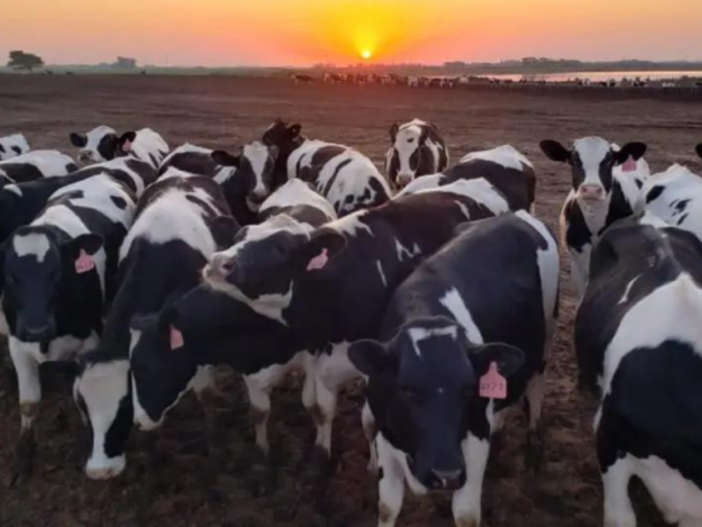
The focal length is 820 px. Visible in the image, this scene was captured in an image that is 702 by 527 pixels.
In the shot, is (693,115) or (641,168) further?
(693,115)

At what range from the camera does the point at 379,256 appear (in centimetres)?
570

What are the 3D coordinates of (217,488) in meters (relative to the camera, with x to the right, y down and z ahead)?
(-0.90, 1.52, 5.60)

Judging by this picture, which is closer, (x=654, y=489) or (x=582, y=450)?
(x=654, y=489)

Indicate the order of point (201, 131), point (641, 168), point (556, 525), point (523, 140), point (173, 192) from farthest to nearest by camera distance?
point (201, 131), point (523, 140), point (641, 168), point (173, 192), point (556, 525)

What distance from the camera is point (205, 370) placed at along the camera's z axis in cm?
586

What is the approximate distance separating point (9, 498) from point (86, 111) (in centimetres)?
3316

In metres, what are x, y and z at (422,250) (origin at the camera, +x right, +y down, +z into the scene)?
(0.52, -0.10, 5.97)

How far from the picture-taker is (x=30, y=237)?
6.06 m

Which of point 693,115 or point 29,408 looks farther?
point 693,115

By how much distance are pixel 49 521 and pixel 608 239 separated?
13.6ft

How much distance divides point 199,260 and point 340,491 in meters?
2.01

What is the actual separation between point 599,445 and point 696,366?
67cm

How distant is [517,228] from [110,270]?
3.49m

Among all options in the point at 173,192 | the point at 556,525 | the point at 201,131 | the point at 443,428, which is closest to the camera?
the point at 443,428

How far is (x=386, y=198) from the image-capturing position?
29.4ft

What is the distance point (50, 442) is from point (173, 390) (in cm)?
136

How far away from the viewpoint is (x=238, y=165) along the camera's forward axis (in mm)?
9743

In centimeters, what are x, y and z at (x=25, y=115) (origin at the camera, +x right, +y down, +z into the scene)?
(-1313, -597, 3402)

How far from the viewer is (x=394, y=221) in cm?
604

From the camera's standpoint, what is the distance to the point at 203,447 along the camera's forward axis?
616cm

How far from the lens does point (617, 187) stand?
7.75 m

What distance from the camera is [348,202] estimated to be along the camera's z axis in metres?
8.95
